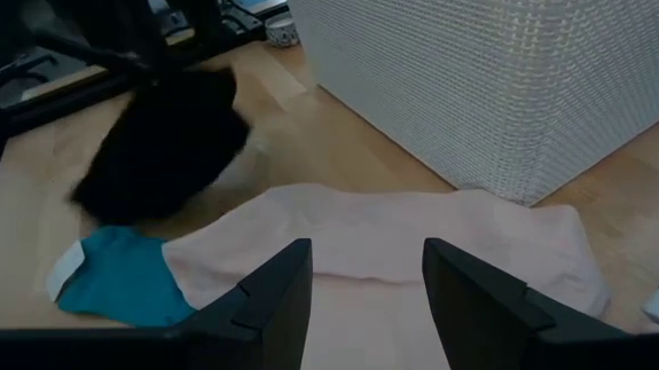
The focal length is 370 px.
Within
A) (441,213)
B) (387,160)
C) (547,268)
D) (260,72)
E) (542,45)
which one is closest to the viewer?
(542,45)

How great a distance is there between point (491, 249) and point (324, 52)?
27.9 cm

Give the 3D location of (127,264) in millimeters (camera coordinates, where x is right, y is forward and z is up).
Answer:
(-183, 333, -72)

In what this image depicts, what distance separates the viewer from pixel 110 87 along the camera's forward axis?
0.602 metres

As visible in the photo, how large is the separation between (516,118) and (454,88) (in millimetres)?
48

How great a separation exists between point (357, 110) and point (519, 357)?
389 mm

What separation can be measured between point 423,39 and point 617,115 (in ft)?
0.536

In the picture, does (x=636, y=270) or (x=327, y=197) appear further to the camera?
(x=327, y=197)

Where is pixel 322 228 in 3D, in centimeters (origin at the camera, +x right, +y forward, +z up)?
(-0.6, 30.4, -3.6)

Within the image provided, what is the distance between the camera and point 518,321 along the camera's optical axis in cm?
6.0

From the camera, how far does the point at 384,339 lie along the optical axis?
0.250 meters

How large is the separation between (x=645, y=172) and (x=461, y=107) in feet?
0.609

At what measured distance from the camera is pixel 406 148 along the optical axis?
370 mm

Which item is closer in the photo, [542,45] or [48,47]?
[542,45]

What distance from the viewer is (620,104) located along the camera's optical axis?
27.2 centimetres

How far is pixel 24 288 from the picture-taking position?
0.348 meters

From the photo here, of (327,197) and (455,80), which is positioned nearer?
(455,80)

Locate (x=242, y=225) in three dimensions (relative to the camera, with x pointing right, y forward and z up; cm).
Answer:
(-7.1, 30.3, -3.3)

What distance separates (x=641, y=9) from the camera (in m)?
0.210

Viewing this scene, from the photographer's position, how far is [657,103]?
314 millimetres

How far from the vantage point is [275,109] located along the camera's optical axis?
487mm

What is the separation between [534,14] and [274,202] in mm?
225

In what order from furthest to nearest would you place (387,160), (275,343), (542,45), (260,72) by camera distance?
(260,72), (387,160), (542,45), (275,343)
